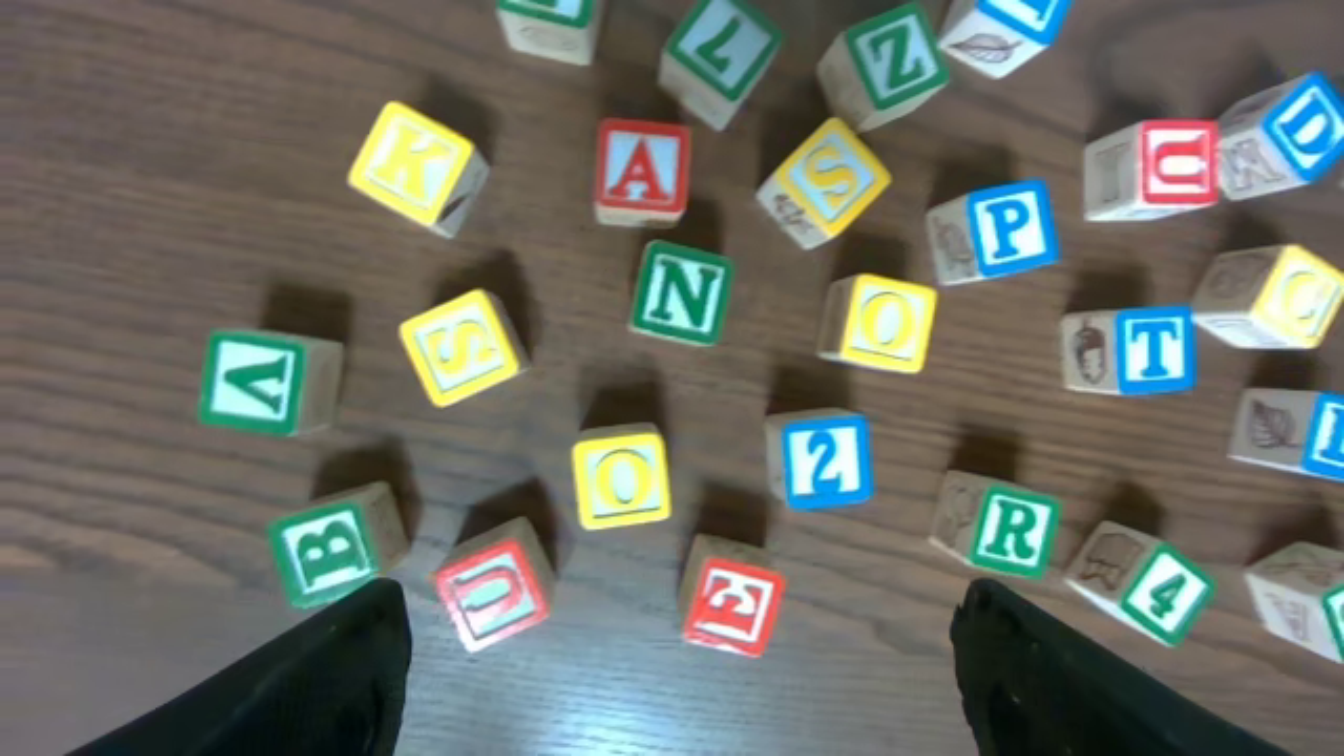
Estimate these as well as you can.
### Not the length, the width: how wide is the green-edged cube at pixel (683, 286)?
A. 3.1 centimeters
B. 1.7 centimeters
A

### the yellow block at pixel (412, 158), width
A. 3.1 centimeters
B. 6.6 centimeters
A

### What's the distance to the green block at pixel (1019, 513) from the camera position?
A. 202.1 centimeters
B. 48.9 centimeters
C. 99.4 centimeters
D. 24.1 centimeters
D

